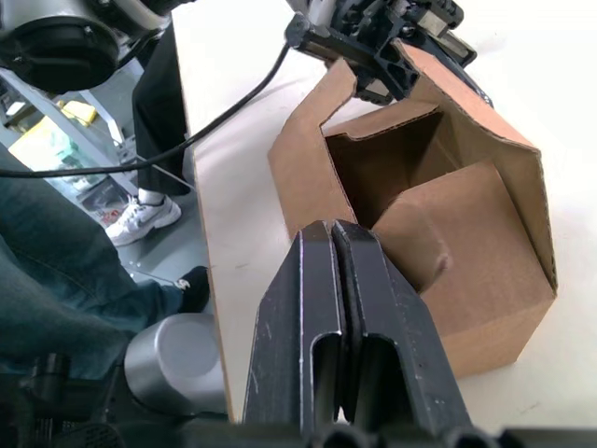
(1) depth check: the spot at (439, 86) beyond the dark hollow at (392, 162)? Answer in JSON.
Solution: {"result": false}
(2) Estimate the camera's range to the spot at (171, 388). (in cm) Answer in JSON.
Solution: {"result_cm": 31.1}
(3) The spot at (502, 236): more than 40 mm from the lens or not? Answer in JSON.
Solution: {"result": true}
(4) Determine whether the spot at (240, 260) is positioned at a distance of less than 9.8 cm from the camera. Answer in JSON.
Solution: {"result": false}
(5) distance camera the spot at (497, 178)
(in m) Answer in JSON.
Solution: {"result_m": 0.100}
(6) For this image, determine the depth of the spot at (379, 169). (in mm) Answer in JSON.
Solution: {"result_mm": 146}
